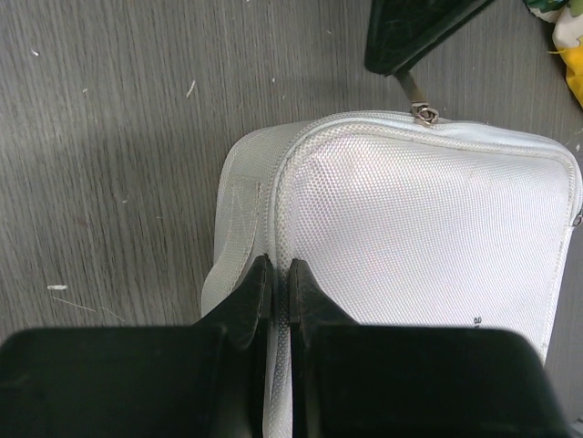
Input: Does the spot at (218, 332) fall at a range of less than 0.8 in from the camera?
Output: no
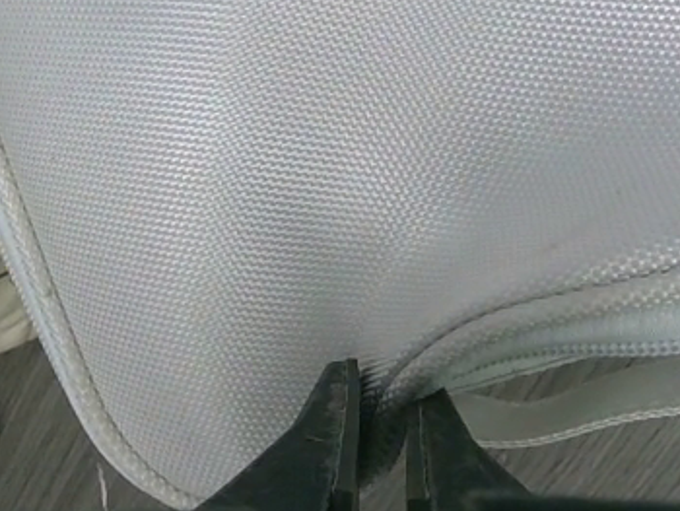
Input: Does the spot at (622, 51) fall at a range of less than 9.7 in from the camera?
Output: yes
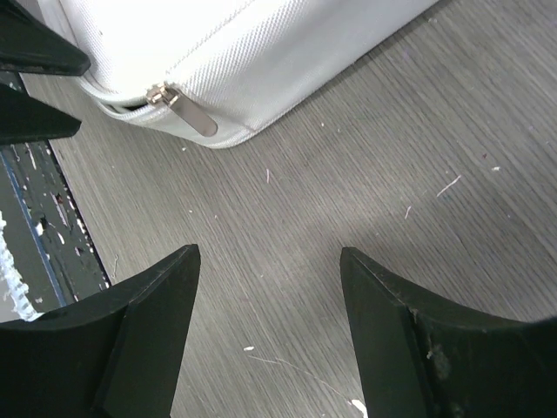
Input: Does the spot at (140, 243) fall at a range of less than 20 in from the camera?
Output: yes
